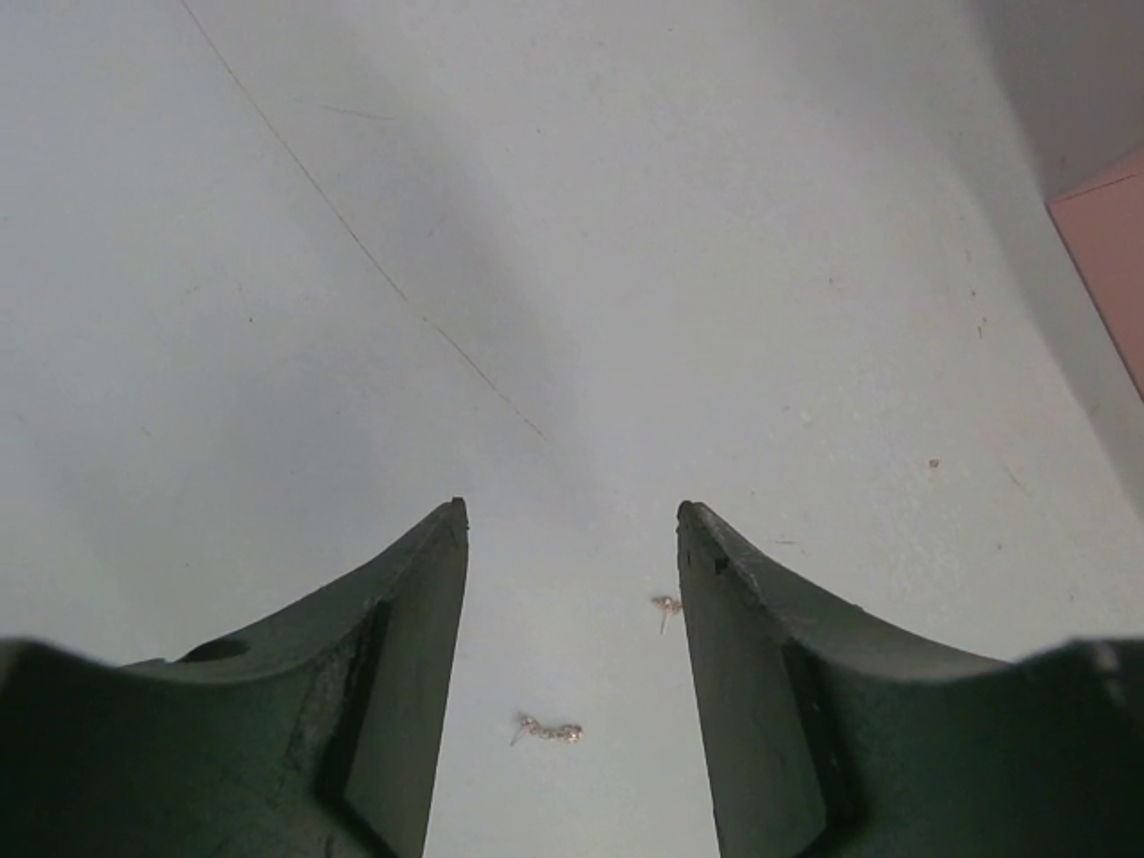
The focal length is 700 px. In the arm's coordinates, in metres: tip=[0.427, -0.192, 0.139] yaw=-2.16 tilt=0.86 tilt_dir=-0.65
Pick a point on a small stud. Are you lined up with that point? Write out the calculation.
Small stud: at (665, 606)
Spot straight below the gripper: (552, 471)
Error right in the picture ≈ 0.046 m
Error up in the picture ≈ -0.056 m
Picture right, in the arm's axes = (cos(yaw), sin(yaw)) = (cos(-2.16), sin(-2.16)) = (-0.556, -0.831)
Picture up, in the arm's axes = (-sin(yaw), cos(yaw)) = (0.831, -0.556)
Move = error right × picture right + error up × picture up = 0.046 × (-0.556, -0.831) + (-0.056) × (0.831, -0.556) = (-0.072, -0.007) m
New position = tip + move = (0.427, -0.192) + (-0.072, -0.007) = (0.355, -0.199) m
Distance to move = √((-0.072)² + (-0.007)²) = 0.072 m
Lined up (within 0.02 m)? 0.072 ≥ 0.02, so no
